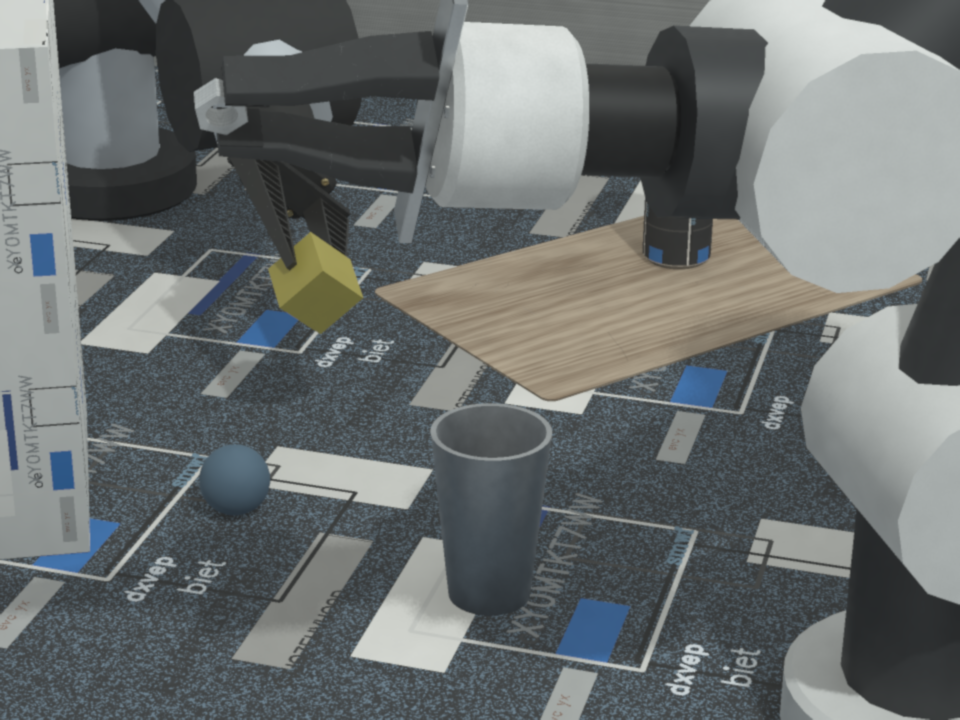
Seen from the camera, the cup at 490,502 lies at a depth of 1.13 meters.
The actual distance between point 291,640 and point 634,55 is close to 0.96 meters.
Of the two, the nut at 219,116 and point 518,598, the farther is point 518,598.
